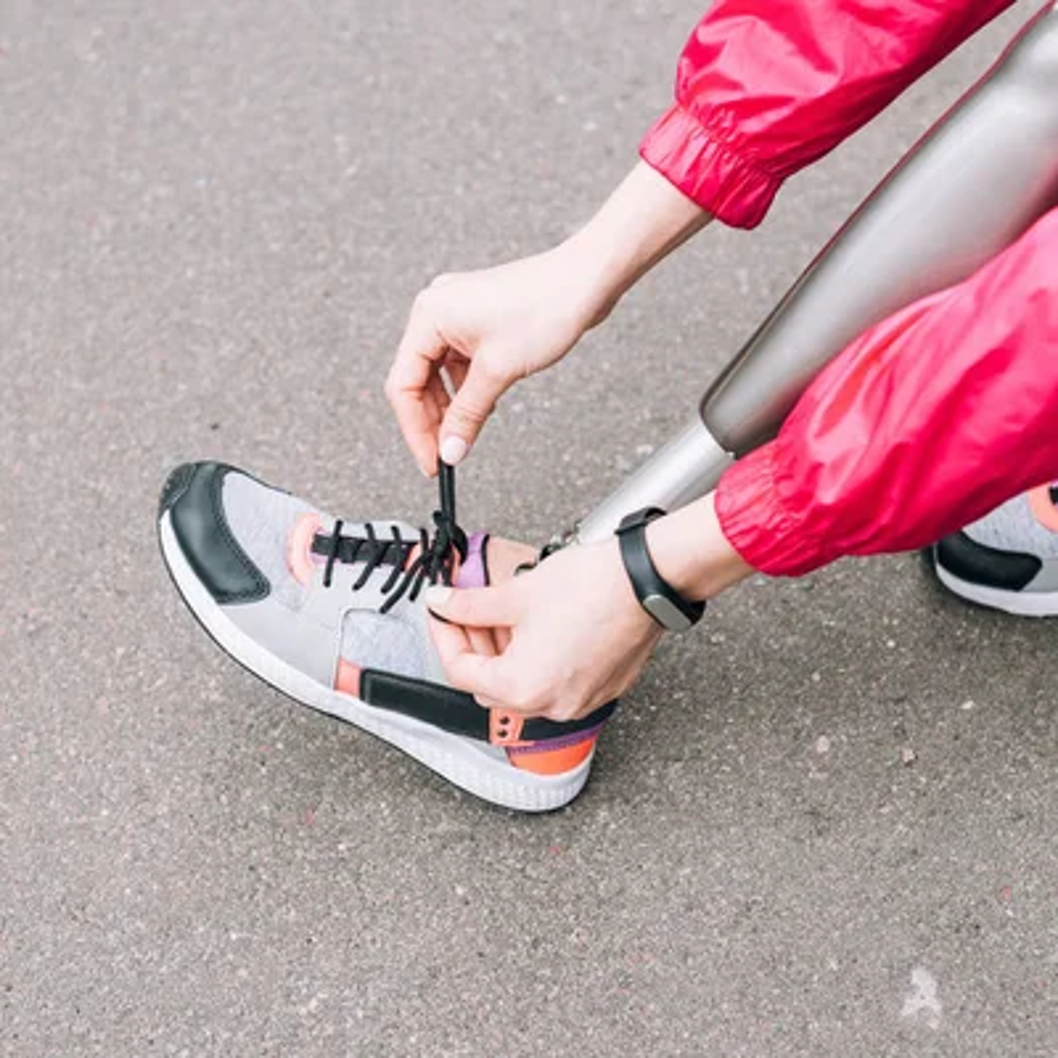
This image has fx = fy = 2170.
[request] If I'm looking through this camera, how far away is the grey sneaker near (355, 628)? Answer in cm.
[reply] It's 108.7 centimeters away.
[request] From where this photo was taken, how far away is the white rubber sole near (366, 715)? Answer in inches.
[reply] The white rubber sole near (366, 715) sits about 43.2 inches away.
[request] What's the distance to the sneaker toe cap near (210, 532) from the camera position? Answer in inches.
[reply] 43.3 inches, roughly.
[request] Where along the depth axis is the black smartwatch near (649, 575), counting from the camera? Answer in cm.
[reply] Roughly 96.3 centimeters.
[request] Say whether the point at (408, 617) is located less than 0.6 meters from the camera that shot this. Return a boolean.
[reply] false
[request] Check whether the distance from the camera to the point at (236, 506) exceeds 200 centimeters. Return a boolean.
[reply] false
